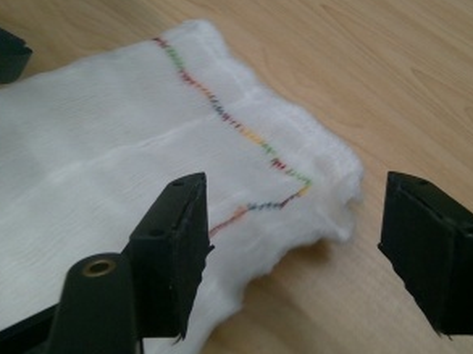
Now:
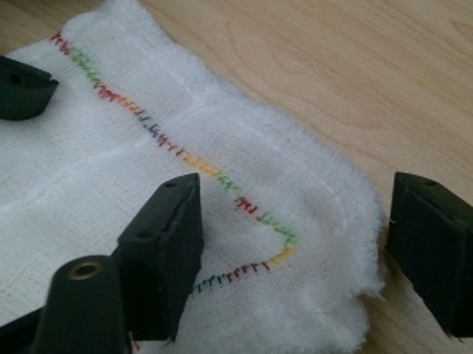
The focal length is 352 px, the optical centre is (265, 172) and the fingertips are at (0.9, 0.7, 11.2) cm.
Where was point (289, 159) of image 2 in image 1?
[308, 138]
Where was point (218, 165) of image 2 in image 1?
[262, 137]
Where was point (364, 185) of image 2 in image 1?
[352, 156]
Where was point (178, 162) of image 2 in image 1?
[235, 133]
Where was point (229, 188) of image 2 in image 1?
[269, 152]
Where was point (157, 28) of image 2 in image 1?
[226, 45]
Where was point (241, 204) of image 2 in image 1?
[275, 163]
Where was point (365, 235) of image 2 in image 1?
[352, 181]
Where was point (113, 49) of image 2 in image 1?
[195, 52]
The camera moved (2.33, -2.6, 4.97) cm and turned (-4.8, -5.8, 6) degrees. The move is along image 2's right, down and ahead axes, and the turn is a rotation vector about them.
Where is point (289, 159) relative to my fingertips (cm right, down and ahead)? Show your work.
Match in image 1: (308, 138)
Lens distortion: small
Without the rotation = (308, 138) rotated by (4.8, 5.8, -6) degrees = (340, 101)
Shift in y = 101 − 159 = -58 px
Pixels from centre = 101 − 172 = -71 px
Depth = (focal length × move down − pixels from centre × move ahead) ÷ shift = (352 × (-2.6) − (-71) × 4.97) ÷ (-58) = (-915.2 − (-352.87)) ÷ (-58) = -562.33 ÷ (-58) = 9.7 cm
Right of the camera = (x − centre x) × depth ÷ focal length = (289 − 265) × 9.7 ÷ 352 = 0.7 cm
Down from the camera = (y − centre y) × depth ÷ focal length = (159 − 172) × 9.7 ÷ 352 = -0.4 cm
Offset = (right, down, depth) − fingertips = (0.7, -0.4, 9.7) − (0.9, 0.7, 11.2) = (-0.2, -1.1, -1.5) cm
Is that point where the fingertips would close? maybe
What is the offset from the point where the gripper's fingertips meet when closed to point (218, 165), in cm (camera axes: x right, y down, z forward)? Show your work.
Match in image 1: (262, 137)
Lens distortion: small
Without the rotation = (262, 137) rotated by (4.8, 5.8, -6) degrees = (293, 105)
Shift in x = 293 − 218 = 75 px
Pixels from centre = 293 − 265 = 28 px
Depth = (focal length × move right − pixels from centre × move ahead) ÷ shift = (352 × 2.33 − 28 × 4.97) ÷ 75 = (820.16 − 139.16) ÷ 75 = 681 ÷ 75 = 9.1 cm
Right of the camera = (x − centre x) × depth ÷ focal length = (218 − 265) × 9.1 ÷ 352 = -1.2 cm
Down from the camera = (y − centre y) × depth ÷ focal length = (165 − 172) × 9.1 ÷ 352 = -0.2 cm
Offset = (right, down, depth) − fingertips = (-1.2, -0.2, 9.1) − (0.9, 0.7, 11.2) = (-2.1, -0.9, -2.1) cm
Is that point where the fingertips would close? maybe
